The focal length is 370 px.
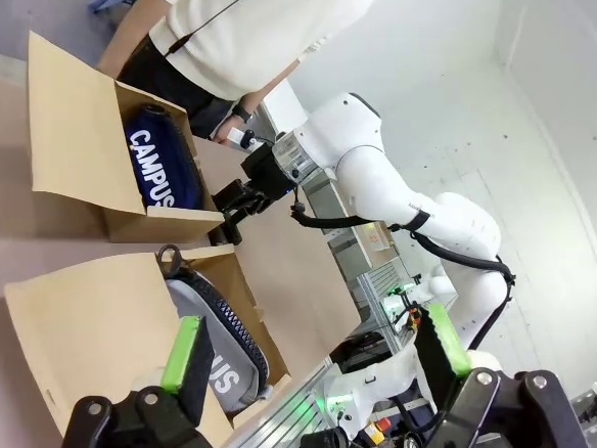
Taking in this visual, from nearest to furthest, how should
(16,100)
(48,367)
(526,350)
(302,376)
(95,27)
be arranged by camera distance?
1. (48,367)
2. (16,100)
3. (302,376)
4. (95,27)
5. (526,350)

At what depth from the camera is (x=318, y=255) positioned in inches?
46.05

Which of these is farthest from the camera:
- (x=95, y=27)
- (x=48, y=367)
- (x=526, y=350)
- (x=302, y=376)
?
(x=526, y=350)

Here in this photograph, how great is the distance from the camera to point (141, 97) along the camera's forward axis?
579 millimetres

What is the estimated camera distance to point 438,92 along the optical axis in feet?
11.052

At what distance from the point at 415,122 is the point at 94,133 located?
11.355 ft

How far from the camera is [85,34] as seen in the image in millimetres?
1784

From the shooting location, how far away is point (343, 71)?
288.5 centimetres

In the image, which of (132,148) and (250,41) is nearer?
(132,148)

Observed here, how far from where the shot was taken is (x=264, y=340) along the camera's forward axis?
59.2 cm

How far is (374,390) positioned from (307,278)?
0.370 meters

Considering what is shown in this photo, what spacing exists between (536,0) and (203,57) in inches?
109.28

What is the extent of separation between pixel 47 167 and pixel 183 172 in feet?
0.974

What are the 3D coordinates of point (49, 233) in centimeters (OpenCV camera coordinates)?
(-31.7, 1.3, 39.8)

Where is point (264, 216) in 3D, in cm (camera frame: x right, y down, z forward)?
(-8.9, -2.0, 95.9)

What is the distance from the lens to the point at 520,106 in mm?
2973

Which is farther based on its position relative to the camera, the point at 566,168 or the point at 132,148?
the point at 566,168

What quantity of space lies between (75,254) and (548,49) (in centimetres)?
330.4

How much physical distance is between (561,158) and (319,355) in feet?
10.463

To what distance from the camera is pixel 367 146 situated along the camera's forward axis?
1.879 feet

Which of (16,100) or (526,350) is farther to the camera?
(526,350)

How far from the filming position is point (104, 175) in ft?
1.321

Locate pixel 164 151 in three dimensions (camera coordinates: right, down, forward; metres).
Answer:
(-0.224, -0.120, 0.583)
